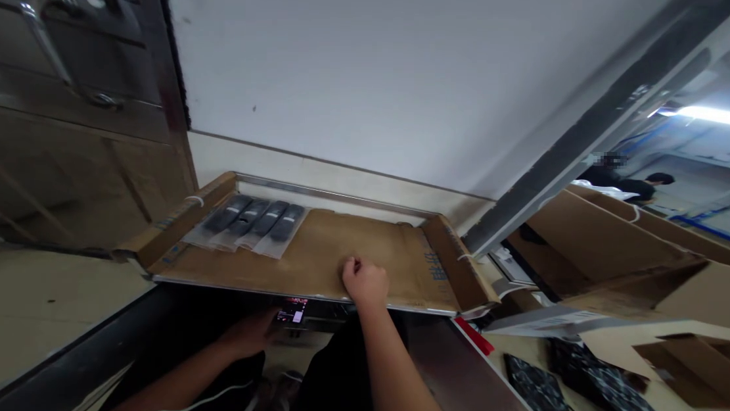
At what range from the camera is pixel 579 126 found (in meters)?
0.429

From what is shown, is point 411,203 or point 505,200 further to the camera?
point 411,203

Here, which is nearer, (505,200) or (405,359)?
(405,359)

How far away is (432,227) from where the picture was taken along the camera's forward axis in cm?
64.4

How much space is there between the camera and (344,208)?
0.658 meters

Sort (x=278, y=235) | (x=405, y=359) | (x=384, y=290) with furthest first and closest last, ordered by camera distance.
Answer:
1. (x=278, y=235)
2. (x=384, y=290)
3. (x=405, y=359)

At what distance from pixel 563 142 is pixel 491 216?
227 mm

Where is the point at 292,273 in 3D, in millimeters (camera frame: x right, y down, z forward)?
(-148, 183, 401)

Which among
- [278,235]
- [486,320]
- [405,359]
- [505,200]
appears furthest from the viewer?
[486,320]

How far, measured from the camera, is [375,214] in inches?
26.81

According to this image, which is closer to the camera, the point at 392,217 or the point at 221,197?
the point at 221,197

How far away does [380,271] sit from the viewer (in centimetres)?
40.1

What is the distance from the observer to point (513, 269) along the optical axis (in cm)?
60.6

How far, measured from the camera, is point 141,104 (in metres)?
0.399

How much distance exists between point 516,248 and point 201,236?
0.844 metres

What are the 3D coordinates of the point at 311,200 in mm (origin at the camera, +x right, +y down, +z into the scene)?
(-166, -21, 626)

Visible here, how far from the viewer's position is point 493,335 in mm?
1174

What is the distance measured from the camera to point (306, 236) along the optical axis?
49.2cm

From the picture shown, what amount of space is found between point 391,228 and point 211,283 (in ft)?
1.582

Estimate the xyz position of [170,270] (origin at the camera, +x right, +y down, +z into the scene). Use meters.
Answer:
(-0.334, 0.148, 0.317)

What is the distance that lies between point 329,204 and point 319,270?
28.6 centimetres

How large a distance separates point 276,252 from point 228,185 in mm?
253

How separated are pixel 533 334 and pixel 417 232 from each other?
1299mm
